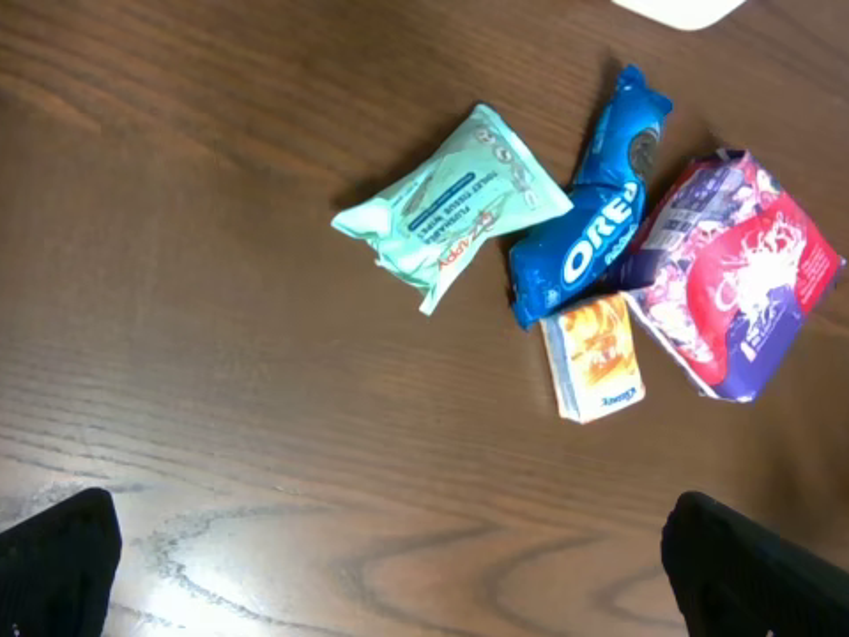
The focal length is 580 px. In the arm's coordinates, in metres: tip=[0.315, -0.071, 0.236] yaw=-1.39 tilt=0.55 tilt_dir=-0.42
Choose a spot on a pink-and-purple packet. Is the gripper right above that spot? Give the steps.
Pink-and-purple packet: at (731, 266)
Where the gripper would land: (247, 373)
Gap right in the image ≈ 0.285 m
Gap up in the image ≈ 0.066 m
Image right, in the arm's axes = (cos(yaw), sin(yaw)) = (cos(-1.39), sin(-1.39)) = (0.180, -0.984)
Image up, in the arm's axes = (-sin(yaw), cos(yaw)) = (0.984, 0.180)
Move = gap right * image right + gap up * image up = 0.285 * (0.180, -0.984) + 0.066 * (0.984, 0.180) = (0.116, -0.269) m
Goal = tip + move = (0.315, -0.071) + (0.116, -0.269) = (0.431, -0.340) m
Length of the move = sqrt(0.116^2 + (-0.269)^2) = 0.293 m
Lined up (within 0.02 m)? 0.293 >= 0.02, so no
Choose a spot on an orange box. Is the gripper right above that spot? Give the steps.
Orange box: at (598, 381)
Where the gripper would land: (247, 373)
Gap right in the image ≈ 0.214 m
Gap up in the image ≈ -0.008 m
Image right, in the arm's axes = (cos(yaw), sin(yaw)) = (cos(-1.39), sin(-1.39)) = (0.180, -0.984)
Image up, in the arm's axes = (-sin(yaw), cos(yaw)) = (0.984, 0.180)
Move = gap right * image right + gap up * image up = 0.214 * (0.180, -0.984) + (-0.008) * (0.984, 0.180) = (0.031, -0.212) m
Goal = tip + move = (0.315, -0.071) + (0.031, -0.212) = (0.346, -0.283) m
Length of the move = sqrt(0.031^2 + (-0.212)^2) = 0.214 m
Lined up (within 0.02 m)? 0.214 >= 0.02, so no
